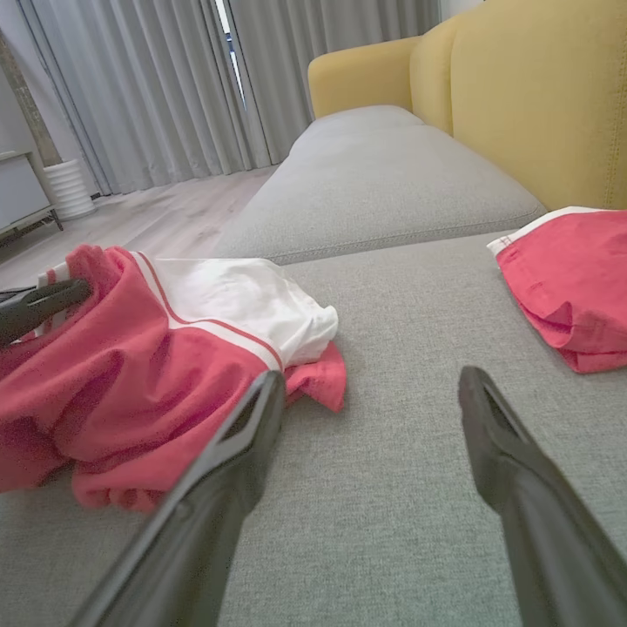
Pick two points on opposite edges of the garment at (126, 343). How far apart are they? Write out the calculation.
Real size ≈ 13.2 cm
Edge pixels: (125, 507), (128, 252)
Size in pixels = √((128 - 125)² + (507 - 252)²) = 255 px
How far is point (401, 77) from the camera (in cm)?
246.0
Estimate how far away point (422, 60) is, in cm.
190.1
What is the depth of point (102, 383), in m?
0.196
